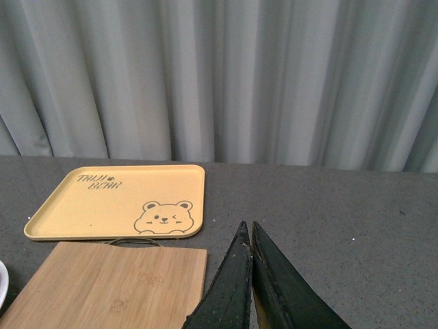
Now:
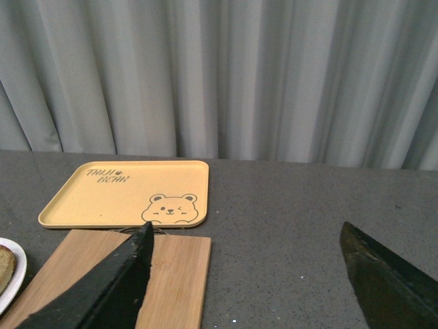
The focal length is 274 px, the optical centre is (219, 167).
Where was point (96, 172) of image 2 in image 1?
[87, 178]
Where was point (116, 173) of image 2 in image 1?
[108, 178]
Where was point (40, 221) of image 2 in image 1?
[25, 233]
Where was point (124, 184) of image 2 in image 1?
[116, 191]
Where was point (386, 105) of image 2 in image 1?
[388, 105]
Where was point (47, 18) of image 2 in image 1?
[31, 17]
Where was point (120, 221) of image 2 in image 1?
[111, 231]
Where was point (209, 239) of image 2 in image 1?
[204, 251]
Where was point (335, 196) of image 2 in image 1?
[336, 201]
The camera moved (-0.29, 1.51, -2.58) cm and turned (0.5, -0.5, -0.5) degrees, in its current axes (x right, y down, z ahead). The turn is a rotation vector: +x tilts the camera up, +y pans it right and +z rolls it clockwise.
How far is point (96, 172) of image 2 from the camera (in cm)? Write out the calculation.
Match in image 1: (87, 178)
Lens distortion: small
With the camera's turn undone = (87, 178) rotated by (-0.5, 0.5, 0.5) degrees = (90, 179)
Shift in y = 179 − 172 = 7 px, too small to triangulate
Depth by eye ≈ 65.3 cm
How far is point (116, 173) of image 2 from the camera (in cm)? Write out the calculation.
Match in image 1: (108, 178)
Lens distortion: small
With the camera's turn undone = (108, 178) rotated by (-0.5, 0.5, 0.5) degrees = (111, 179)
Shift in y = 179 − 173 = 6 px, too small to triangulate
Depth by eye ≈ 64.9 cm
